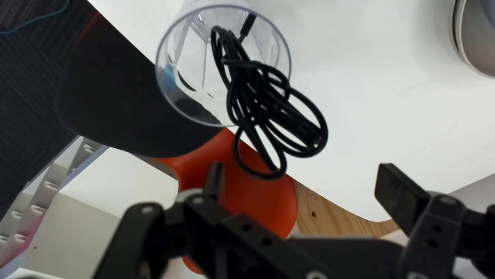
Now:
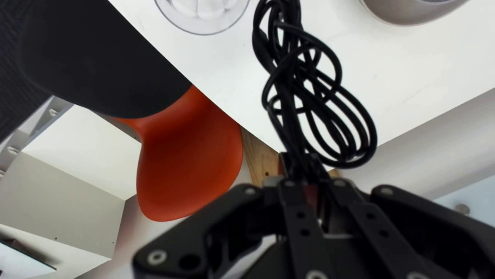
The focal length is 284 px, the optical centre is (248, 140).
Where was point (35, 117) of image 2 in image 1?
[71, 152]
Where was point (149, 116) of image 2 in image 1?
[185, 154]
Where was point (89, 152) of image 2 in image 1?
[124, 190]
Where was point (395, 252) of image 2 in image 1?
on the gripper
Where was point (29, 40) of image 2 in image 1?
[67, 89]
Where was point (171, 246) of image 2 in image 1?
on the gripper
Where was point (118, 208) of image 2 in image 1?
hidden
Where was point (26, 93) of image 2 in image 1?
[60, 127]
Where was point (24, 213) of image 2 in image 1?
[64, 258]
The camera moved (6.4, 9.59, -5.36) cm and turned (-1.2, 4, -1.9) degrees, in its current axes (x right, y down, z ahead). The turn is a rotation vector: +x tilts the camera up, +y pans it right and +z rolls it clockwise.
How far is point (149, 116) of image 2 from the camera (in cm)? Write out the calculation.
In image 1: (185, 154)
Lens distortion: small
Without the rotation = (185, 154) rotated by (1.2, -4, 1.9) degrees = (164, 146)
Shift in y = 146 − 116 = 30 px
Pixels from centre = 146 − 140 = 6 px
Depth = (focal length × move down − pixels from centre × move ahead) ÷ shift = (284 × 9.59 − 6 × (-5.36)) ÷ 30 = (2723.56 − (-32.16)) ÷ 30 = 2755.72 ÷ 30 = 91.9 cm
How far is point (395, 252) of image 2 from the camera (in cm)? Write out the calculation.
In image 1: it moves with the camera, so can't triangulate
Depth ≈ 7.8 cm
